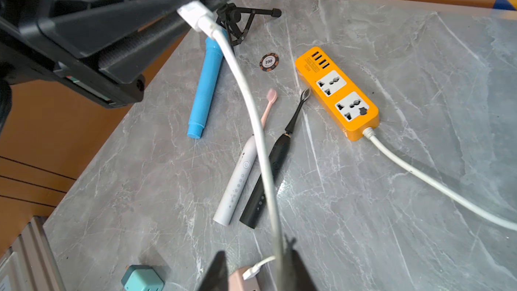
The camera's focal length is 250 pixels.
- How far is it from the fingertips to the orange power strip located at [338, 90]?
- 12.1 inches
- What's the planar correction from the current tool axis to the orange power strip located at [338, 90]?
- 4.6 inches to the right and 1.4 inches down
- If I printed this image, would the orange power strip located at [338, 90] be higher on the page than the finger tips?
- yes
